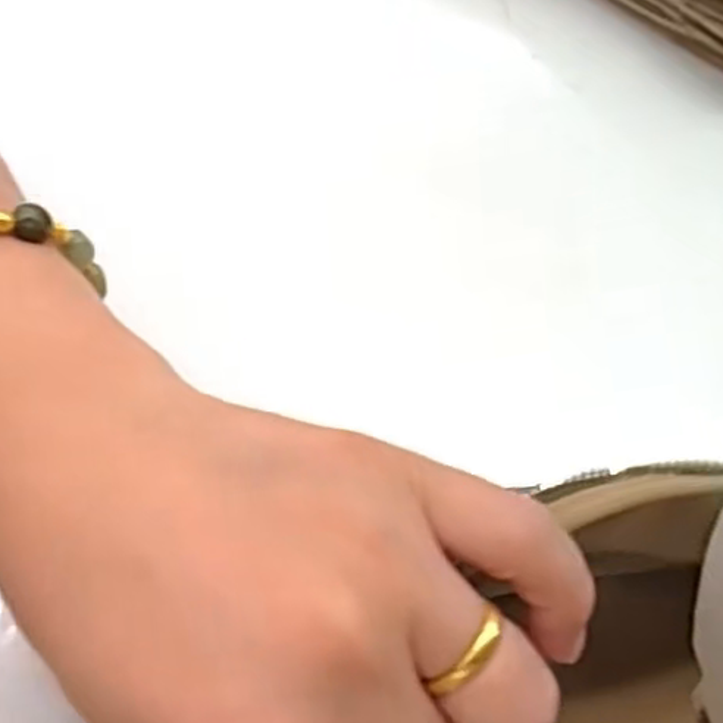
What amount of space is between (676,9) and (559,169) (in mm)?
74

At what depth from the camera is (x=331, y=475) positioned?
190mm

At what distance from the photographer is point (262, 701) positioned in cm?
16.2

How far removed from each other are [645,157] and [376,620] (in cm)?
25.0

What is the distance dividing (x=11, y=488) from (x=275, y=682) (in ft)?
0.228

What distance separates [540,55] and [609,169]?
0.178 feet

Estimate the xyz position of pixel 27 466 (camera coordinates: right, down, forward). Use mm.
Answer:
(-69, 22, 190)

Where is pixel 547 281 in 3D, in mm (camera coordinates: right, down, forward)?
(72, -32, 389)

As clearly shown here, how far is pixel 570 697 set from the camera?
10.15 inches

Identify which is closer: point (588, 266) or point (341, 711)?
point (341, 711)

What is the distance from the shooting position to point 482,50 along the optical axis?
38.8 centimetres

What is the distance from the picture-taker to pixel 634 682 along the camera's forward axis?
0.262 meters

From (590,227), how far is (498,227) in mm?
34

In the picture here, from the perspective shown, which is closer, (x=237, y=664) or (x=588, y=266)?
(x=237, y=664)

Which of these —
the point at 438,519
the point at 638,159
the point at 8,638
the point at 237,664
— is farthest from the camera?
the point at 638,159

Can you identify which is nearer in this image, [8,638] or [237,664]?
[237,664]

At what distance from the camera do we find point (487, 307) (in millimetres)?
397

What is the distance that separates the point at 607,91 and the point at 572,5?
4.6 centimetres

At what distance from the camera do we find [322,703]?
0.164 metres

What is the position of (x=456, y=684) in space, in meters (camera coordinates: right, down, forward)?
(0.017, 0.060, 0.186)

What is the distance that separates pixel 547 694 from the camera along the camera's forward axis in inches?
7.50

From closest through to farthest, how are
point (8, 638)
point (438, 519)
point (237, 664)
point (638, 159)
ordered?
point (237, 664), point (438, 519), point (8, 638), point (638, 159)

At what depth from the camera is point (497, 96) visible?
15.10 inches
